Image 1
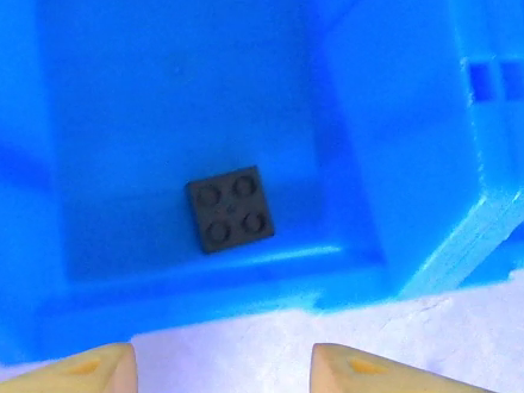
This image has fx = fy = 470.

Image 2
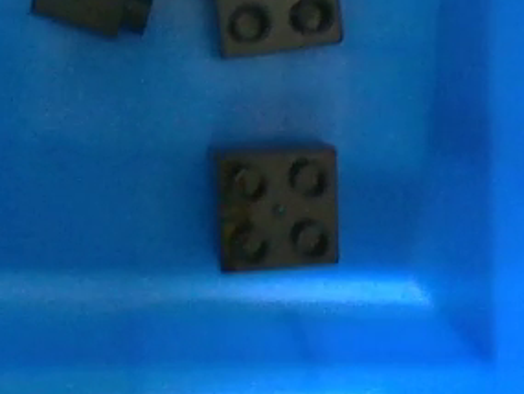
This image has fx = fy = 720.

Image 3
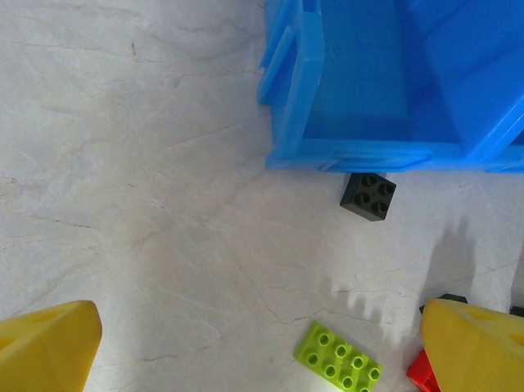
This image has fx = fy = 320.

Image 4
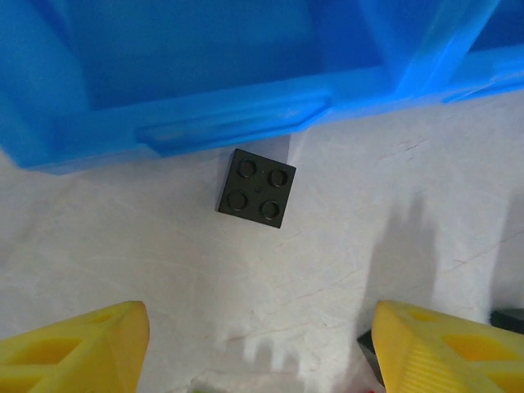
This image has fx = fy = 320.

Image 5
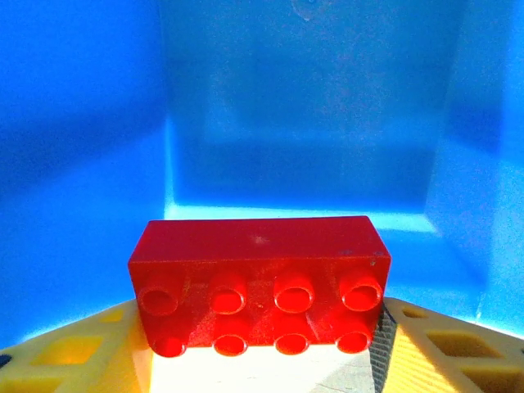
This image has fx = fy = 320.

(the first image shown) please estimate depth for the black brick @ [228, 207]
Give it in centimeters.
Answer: It's roughly 20.2 cm from the lens.
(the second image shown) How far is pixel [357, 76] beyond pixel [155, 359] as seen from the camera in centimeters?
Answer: Close to 4.4 cm.
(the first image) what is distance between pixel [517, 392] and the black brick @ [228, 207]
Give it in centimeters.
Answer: Looks like 18.2 cm.
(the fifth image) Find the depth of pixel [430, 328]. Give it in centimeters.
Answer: It's 7.1 cm away.
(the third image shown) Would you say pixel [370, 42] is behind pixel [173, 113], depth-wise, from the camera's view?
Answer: yep
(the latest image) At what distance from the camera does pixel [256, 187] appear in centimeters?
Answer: Approximately 16.0 cm.
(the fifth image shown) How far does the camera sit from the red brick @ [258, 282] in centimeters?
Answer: It's about 8.0 cm away.
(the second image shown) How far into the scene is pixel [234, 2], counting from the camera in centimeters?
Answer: Roughly 18.0 cm.
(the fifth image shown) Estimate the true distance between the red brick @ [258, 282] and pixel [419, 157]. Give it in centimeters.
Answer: 11.1 cm or so.
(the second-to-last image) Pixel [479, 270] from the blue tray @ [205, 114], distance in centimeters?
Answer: About 19.8 cm.
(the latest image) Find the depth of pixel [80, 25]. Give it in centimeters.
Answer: It's about 8.6 cm away.
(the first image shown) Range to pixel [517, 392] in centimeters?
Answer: Its depth is about 25.3 cm.
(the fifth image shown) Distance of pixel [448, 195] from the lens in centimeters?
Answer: The depth is 14.3 cm.
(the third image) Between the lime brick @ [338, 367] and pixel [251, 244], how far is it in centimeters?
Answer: Somewhere around 11.1 cm.
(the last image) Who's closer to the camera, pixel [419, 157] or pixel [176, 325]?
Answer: That's pixel [176, 325].
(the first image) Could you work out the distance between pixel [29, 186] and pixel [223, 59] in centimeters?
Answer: 11.0 cm or so.
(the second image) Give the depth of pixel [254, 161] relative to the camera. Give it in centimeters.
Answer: Maybe 18.6 cm.
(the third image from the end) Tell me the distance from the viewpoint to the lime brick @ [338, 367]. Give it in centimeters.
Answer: The camera is 23.6 cm from the lime brick @ [338, 367].
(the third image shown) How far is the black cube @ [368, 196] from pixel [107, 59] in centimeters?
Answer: 22.7 cm or so.
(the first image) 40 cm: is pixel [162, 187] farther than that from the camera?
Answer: nope
